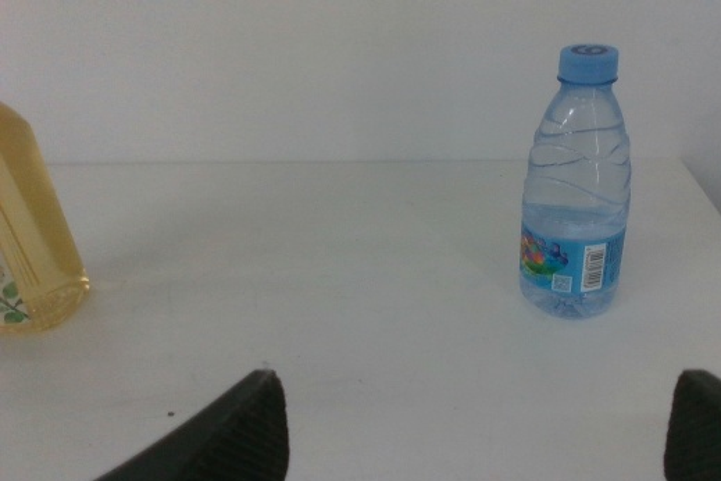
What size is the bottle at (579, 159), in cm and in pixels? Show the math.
Physical size ≈ 16.2 cm
Edge pixels: (564, 317), (591, 45)
Size in pixels = √((591 − 564)² + (317 − 45)²) = 273 px
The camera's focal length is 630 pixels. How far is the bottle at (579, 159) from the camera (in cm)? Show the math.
Depth = focal length × physical size ÷ size in pixels = 630 × 16.2 ÷ 273 = 37.4 cm
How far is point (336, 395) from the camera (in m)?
0.35
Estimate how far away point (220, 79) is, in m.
0.59
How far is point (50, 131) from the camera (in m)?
0.62
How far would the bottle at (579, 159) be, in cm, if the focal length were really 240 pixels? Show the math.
Depth = focal length × physical size ÷ size in pixels = 240 × 16.2 ÷ 273 = 14.2 cm
